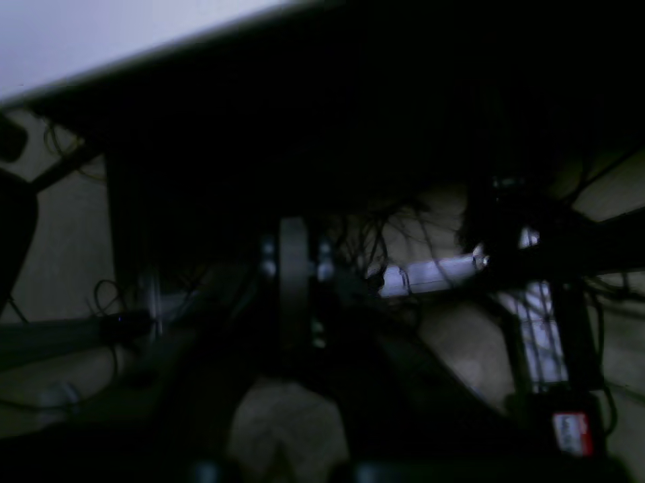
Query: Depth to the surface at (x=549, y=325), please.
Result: Approximately 716 mm
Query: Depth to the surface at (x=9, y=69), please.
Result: Approximately 148 mm
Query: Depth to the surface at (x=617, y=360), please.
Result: Approximately 733 mm
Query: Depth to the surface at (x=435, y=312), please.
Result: Approximately 763 mm
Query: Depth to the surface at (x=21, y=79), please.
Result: Approximately 145 mm
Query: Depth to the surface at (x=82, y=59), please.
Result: Approximately 138 mm
